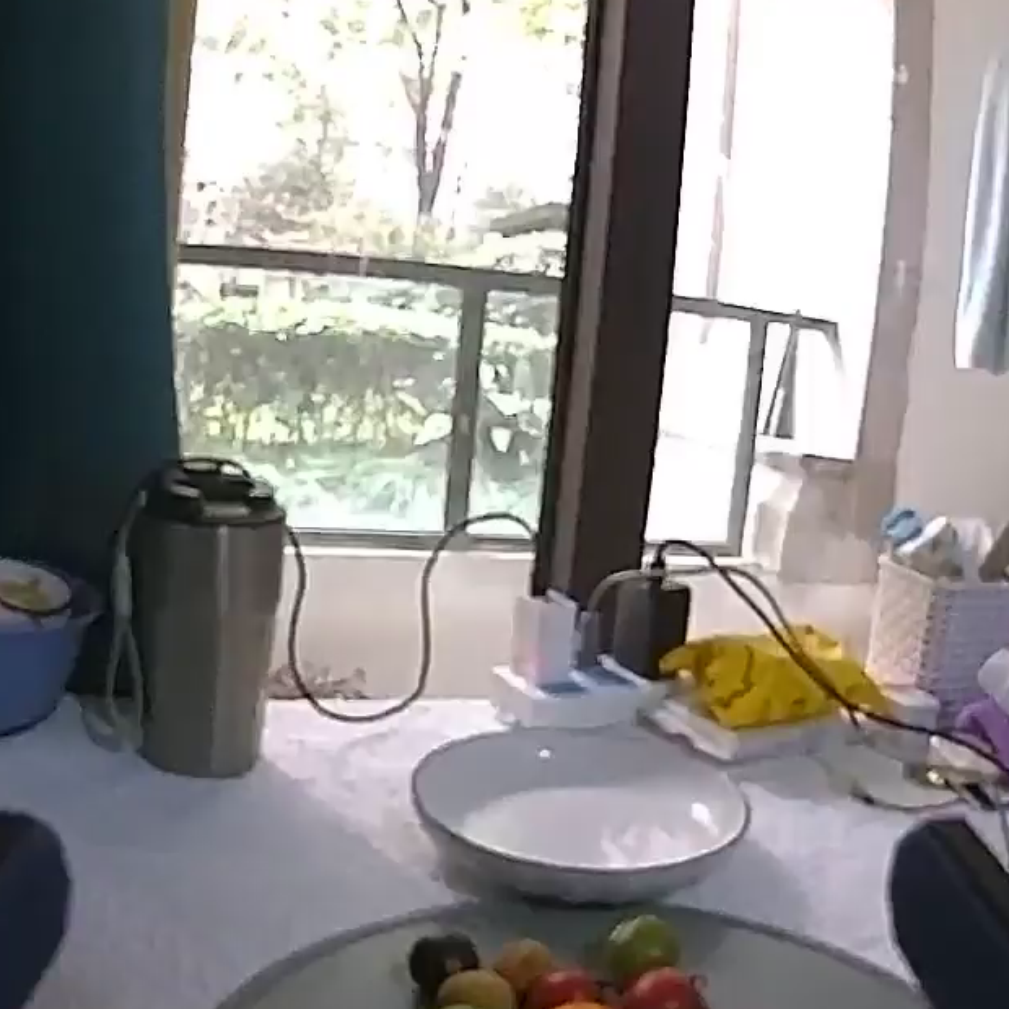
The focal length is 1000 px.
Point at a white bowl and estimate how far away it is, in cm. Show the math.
Location: (554, 814)
Endpoints: (423, 820), (748, 811)
Size in pixels = sqrt((748 - 423)^2 + (820 - 811)^2) = 325 px
Actual size ≈ 17.2 cm
Depth = focal length * actual size / size in pixels = 1000 * 17.2 / 325 = 52.9 cm
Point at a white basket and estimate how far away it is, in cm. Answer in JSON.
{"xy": [933, 630], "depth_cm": 67.2}
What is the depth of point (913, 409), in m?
2.297
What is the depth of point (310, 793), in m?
0.548
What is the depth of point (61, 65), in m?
0.504
